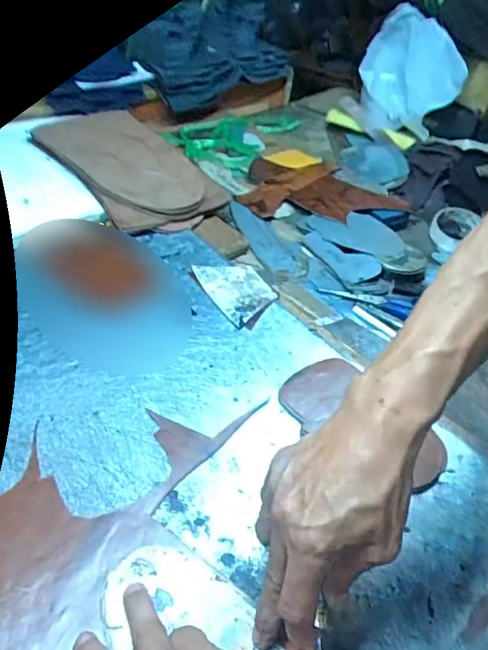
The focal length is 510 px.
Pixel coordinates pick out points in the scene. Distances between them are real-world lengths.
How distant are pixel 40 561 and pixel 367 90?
1040 millimetres

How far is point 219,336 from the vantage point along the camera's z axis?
55.3 cm

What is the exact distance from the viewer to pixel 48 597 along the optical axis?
338 mm

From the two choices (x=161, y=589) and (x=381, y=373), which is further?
(x=161, y=589)

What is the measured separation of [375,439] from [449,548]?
16.0cm

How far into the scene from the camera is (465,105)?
107.1 cm

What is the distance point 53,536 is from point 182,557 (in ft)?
0.31

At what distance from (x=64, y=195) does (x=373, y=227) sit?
0.45 meters

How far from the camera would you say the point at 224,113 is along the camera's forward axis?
1.05 m

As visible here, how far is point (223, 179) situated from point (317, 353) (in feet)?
1.48

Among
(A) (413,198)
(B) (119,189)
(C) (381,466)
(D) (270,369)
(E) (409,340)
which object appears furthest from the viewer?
(A) (413,198)

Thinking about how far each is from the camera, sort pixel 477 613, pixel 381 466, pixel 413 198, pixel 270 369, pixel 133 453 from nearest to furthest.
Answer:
pixel 381 466
pixel 477 613
pixel 133 453
pixel 270 369
pixel 413 198

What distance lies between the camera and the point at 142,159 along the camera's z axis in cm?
75.8

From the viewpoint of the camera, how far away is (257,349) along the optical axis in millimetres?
542

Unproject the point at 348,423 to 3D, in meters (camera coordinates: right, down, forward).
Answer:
(0.063, 0.060, 0.306)

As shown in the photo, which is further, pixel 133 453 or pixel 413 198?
pixel 413 198

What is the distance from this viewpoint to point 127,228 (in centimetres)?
67.8

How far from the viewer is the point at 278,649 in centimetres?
32.6

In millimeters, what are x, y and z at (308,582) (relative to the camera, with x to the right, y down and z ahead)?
(36, 144, 284)

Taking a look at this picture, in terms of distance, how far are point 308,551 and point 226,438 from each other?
17.4 cm

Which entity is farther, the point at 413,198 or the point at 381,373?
the point at 413,198

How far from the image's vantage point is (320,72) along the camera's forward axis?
1390 millimetres

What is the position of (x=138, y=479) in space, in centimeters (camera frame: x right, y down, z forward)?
(-8.6, 12.6, 41.3)
